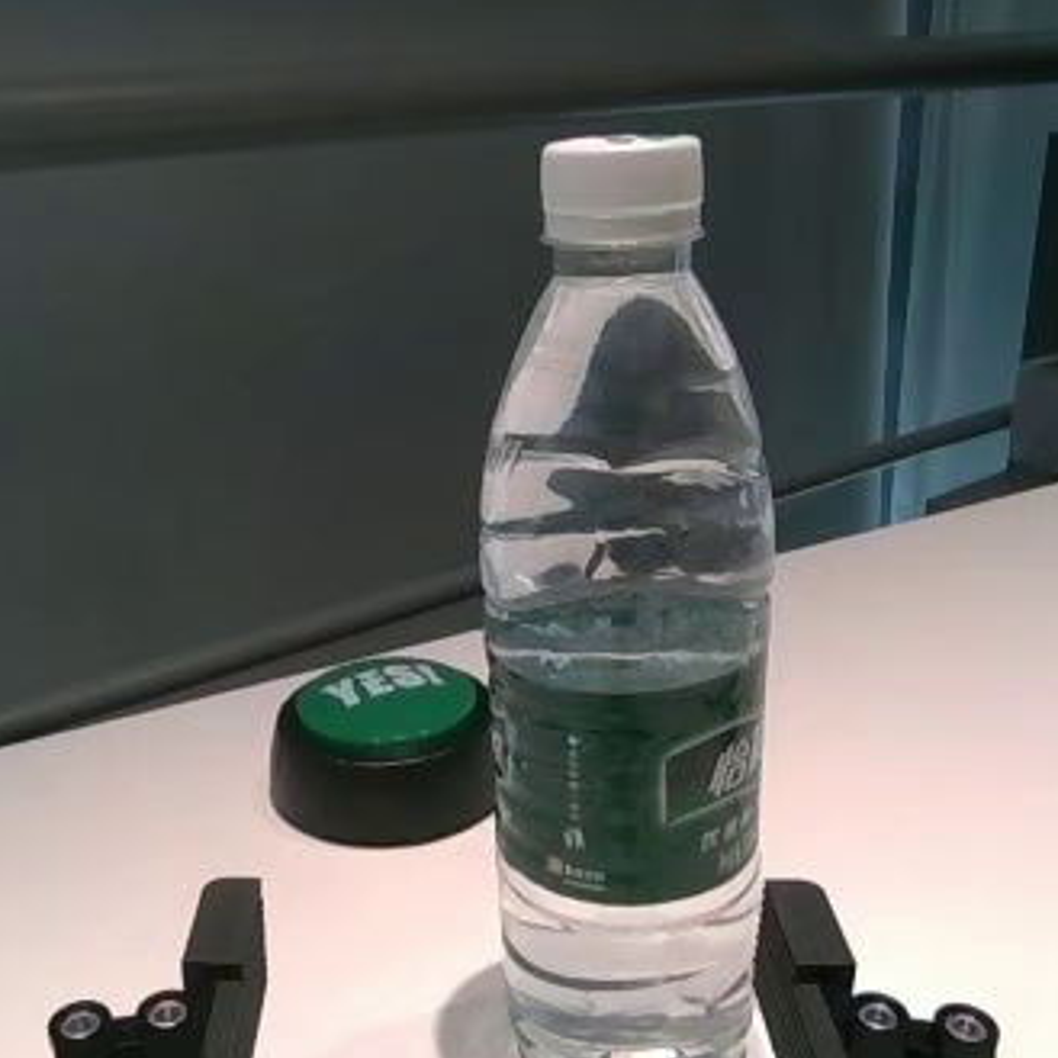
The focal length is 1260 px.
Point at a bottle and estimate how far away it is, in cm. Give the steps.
Position in the image: (625, 641)
Edges: (483, 633), (766, 633)
Apparent size = 766 - 483 = 283 px
Real size: about 6.0 cm
Distance = focal length * real size / apparent size = 1260 * 6.0 / 283 = 26.7 cm
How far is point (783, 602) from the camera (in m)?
0.60
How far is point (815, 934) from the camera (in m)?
0.16
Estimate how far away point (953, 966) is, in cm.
35.6
